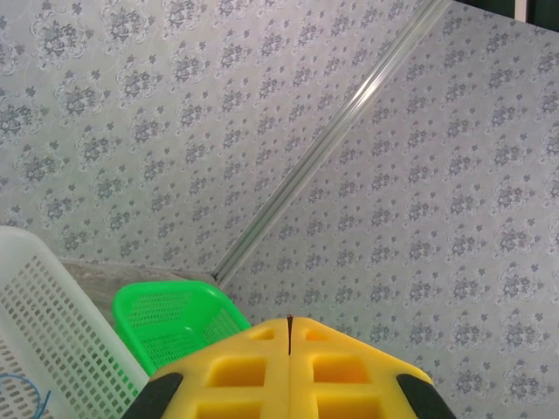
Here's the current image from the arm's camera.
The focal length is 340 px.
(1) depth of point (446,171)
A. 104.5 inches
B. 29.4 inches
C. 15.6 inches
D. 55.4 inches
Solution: B
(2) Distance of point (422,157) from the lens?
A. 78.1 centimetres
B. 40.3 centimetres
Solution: A
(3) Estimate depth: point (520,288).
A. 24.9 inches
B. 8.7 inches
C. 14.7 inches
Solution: A
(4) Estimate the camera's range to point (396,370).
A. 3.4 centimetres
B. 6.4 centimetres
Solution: B
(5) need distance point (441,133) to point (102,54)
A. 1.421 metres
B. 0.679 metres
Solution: B
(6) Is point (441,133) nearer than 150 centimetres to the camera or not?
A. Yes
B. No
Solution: A
